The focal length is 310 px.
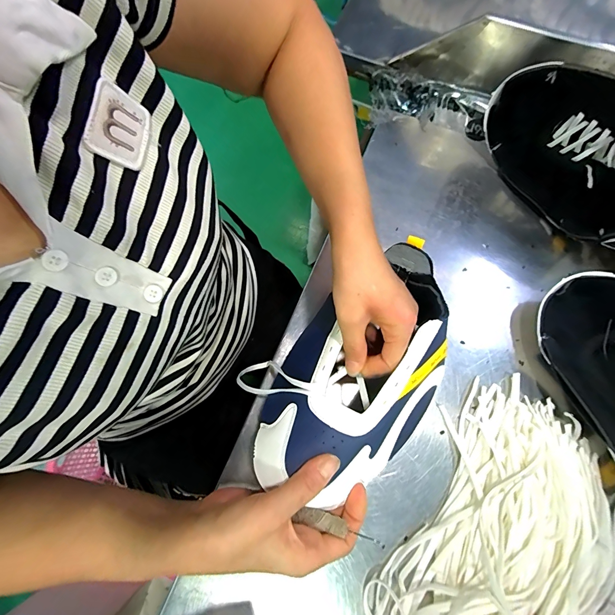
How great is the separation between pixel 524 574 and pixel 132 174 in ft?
1.431

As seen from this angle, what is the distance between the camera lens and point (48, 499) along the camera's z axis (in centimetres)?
24.7

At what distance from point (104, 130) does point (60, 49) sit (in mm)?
34

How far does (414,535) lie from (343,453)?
0.134m

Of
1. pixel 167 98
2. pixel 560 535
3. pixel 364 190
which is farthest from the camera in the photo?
pixel 560 535

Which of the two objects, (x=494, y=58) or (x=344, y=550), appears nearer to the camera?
(x=344, y=550)

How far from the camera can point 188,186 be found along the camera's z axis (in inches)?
8.40

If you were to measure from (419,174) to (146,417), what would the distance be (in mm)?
471

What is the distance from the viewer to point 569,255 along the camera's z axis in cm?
40.9

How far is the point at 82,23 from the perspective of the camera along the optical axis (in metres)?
0.152

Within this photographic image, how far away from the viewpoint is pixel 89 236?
0.173m

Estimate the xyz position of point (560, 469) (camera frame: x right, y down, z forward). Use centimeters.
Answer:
(24.7, 15.8, 30.6)

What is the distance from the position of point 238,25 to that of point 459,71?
36.3cm

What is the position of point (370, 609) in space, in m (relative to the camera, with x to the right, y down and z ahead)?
(0.057, 0.273, 0.284)

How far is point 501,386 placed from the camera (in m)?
0.348

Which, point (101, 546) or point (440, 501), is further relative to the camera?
point (440, 501)

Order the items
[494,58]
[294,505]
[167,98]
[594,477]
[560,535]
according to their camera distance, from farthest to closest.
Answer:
[494,58]
[594,477]
[560,535]
[294,505]
[167,98]

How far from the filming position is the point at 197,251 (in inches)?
8.73

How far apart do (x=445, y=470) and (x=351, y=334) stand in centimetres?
19.1

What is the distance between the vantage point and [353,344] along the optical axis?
0.858 ft

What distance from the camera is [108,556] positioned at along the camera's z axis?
0.224 meters

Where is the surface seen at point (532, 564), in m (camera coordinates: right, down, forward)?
(0.198, 0.226, 0.277)
